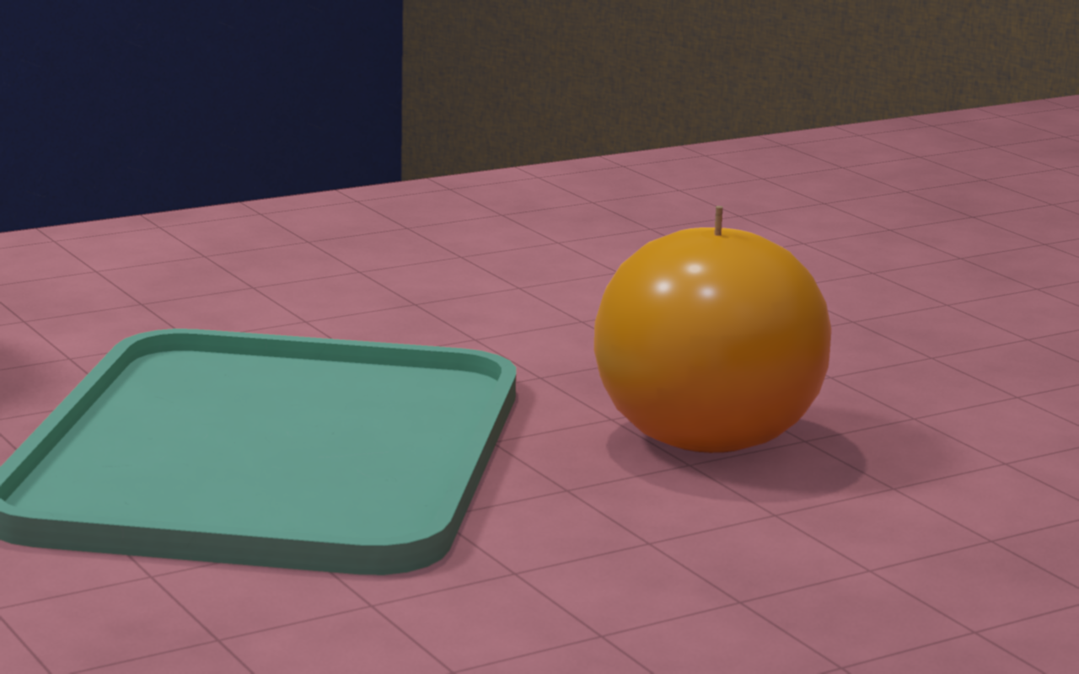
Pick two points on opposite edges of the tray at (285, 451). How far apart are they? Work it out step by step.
Real size ≈ 15.7 cm
Opposite edges: (31, 434), (485, 466)
Apparent size = √((485 − 31)² + (466 − 434)²) = 455 px
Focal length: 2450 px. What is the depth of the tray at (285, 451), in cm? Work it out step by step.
Depth = focal length × real size ÷ apparent size = 2450 × 15.7 ÷ 455 = 84.5 cm
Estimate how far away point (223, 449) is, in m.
0.853
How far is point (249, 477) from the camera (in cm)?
82.9
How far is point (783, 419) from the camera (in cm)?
84.8
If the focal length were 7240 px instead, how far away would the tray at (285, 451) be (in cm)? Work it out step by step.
Depth = focal length × real size ÷ apparent size = 7240 × 15.7 ÷ 455 = 249.8 cm
